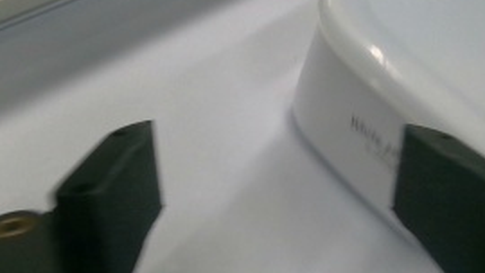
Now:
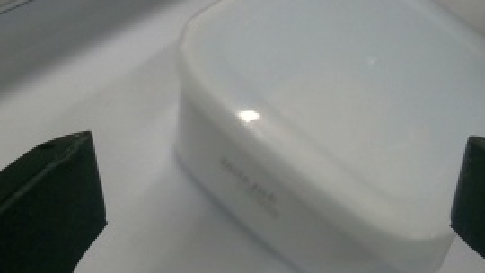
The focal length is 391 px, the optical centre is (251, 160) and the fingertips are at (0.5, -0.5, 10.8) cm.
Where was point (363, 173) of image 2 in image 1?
out of view
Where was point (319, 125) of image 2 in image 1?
[469, 81]
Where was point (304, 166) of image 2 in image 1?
[455, 118]
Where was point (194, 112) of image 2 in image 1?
[332, 63]
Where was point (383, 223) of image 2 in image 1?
out of view
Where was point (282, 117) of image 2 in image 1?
[430, 71]
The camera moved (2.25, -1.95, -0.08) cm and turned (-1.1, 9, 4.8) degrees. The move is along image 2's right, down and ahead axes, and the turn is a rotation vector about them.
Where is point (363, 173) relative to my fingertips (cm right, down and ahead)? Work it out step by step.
Match in image 1: out of view, so can't triangulate
Estimated depth ≈ 11.8 cm
Right of the camera = (x - centre x) × depth / focal length = (363 - 251) × 11.8 / 391 = 3.4 cm
Down from the camera = (y - centre y) × depth / focal length = (173 - 160) × 11.8 / 391 = 0.4 cm
Offset = (right, down, depth) - fingertips = (3.4, 0.4, 11.8) - (0.5, -0.5, 10.8) = (2.9, 0.9, 1.0) cm
Between the fingers? maybe
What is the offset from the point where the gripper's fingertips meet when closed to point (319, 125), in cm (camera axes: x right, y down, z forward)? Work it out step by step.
Match in image 1: (469, 81)
Lens distortion: small
Corrected for the turn = (469, 81) rotated by (1.1, -9, -4.8) degrees = (388, 64)
Shift in x = 388 - 319 = 69 px
Pixels from centre = 388 - 251 = 137 px
Depth = (focal length × move right - pixels from centre × move ahead) / shift = (391 × 2.25 - 137 × (-0.08)) / 69 = (879.75 - (-10.96)) / 69 = 890.71 / 69 = 12.9 cm
Right of the camera = (x - centre x) × depth / focal length = (319 - 251) × 12.9 / 391 = 2.2 cm
Down from the camera = (y - centre y) × depth / focal length = (125 - 160) × 12.9 / 391 = -1.2 cm
Offset = (right, down, depth) - fingertips = (2.2, -1.2, 12.9) - (0.5, -0.5, 10.8) = (1.7, -0.7, 2.1) cm
Between the fingers? no
